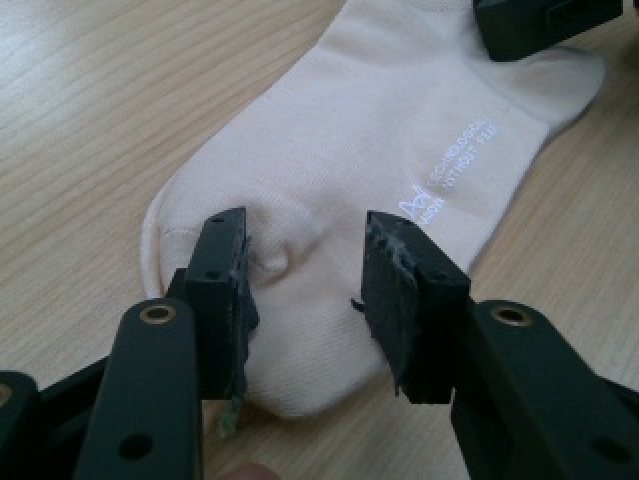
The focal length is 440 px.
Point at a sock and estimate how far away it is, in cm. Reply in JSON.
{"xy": [360, 163], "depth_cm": 11.7}
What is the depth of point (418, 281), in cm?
7.2
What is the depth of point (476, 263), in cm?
12.5
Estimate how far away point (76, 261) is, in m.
0.113
